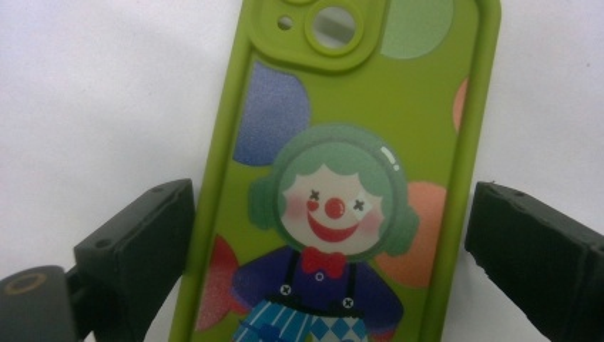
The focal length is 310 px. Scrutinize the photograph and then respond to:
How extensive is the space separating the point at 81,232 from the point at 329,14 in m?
0.103

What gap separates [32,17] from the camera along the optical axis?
10.0 cm

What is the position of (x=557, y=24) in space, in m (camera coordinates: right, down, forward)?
(0.086, -0.049, 0.103)

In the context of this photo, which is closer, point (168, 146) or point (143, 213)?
point (143, 213)

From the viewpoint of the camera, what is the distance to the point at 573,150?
102 millimetres

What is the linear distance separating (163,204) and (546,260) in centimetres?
8.4

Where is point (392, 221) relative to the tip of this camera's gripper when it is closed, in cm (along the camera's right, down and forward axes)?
(1.7, 0.6, -2.3)

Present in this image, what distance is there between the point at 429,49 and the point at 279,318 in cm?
9.0

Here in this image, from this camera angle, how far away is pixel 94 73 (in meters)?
0.100

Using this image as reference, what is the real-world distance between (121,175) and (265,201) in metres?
0.049

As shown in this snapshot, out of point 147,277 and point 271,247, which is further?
point 271,247

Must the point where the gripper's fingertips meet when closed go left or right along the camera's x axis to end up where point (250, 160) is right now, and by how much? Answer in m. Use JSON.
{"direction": "left", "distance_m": 0.024}

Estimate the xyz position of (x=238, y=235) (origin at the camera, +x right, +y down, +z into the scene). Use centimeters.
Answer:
(-1.8, 1.8, 8.8)

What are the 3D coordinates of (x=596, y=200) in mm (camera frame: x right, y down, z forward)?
(98, 9, 102)

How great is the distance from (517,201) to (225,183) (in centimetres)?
7.5

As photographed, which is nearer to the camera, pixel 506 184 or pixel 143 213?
pixel 143 213

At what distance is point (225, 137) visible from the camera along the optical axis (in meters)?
0.089

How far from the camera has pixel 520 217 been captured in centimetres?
6.9

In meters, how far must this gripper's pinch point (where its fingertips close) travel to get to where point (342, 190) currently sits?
0.024

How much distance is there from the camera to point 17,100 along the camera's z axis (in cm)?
9.9

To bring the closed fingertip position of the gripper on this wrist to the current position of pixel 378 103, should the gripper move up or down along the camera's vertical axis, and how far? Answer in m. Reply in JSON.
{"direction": "up", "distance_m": 0.028}

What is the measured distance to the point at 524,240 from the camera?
68 mm

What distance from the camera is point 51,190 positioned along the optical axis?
3.88 inches

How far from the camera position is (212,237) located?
8.9 cm

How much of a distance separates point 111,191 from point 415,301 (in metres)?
0.099
